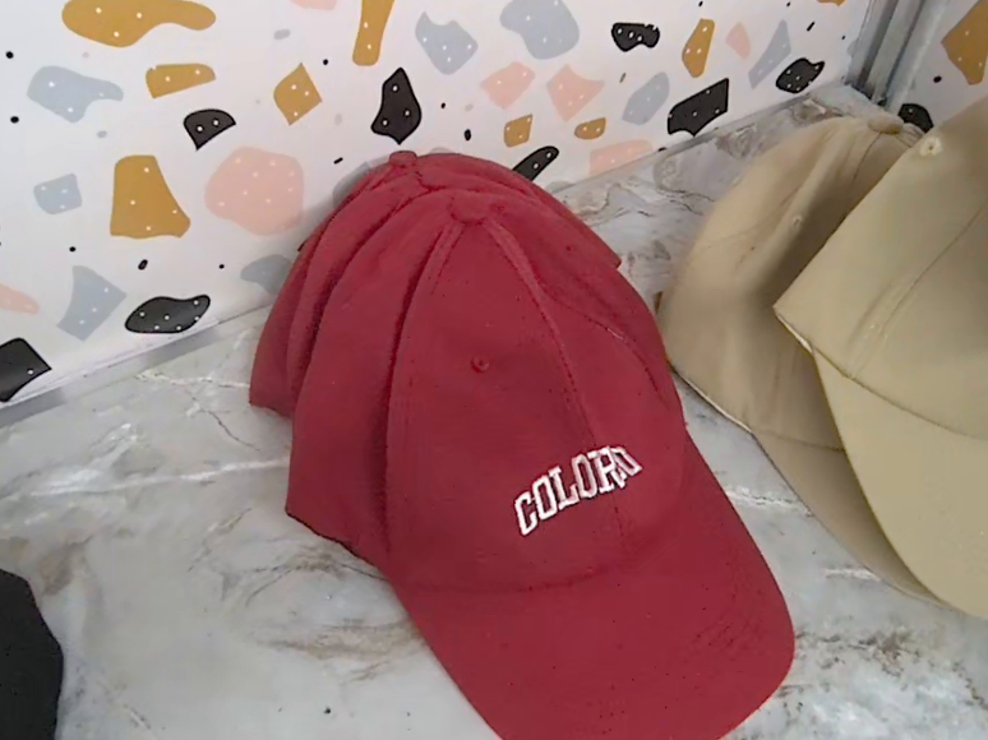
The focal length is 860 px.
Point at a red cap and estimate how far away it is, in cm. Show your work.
Position in the image: (495, 461)
Opposite edges: (343, 269), (756, 707)
Size in pixels = sqrt((756 - 343)**2 + (707 - 269)**2) = 602 px
True size ~ 24.5 cm
Distance = focal length * true size / size in pixels = 860 * 24.5 / 602 = 35.0 cm
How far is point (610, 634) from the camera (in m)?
0.359
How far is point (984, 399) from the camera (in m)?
0.383
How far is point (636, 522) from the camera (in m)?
0.369
